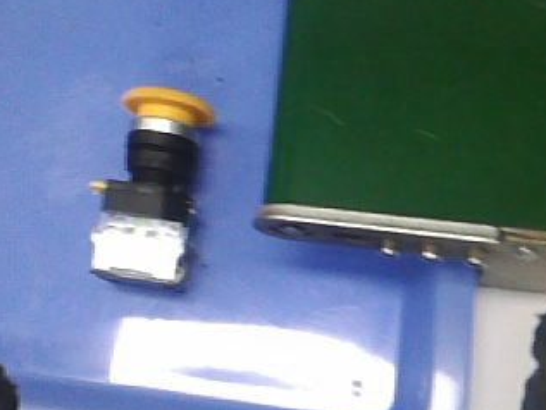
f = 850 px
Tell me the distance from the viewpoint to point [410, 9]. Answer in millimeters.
293 mm.
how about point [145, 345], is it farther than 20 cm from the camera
Yes.
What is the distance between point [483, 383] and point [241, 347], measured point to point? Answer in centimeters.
9.4 cm.
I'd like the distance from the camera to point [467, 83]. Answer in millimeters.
283 mm.
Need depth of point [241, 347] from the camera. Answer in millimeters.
333 mm.
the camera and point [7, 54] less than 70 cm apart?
Yes.
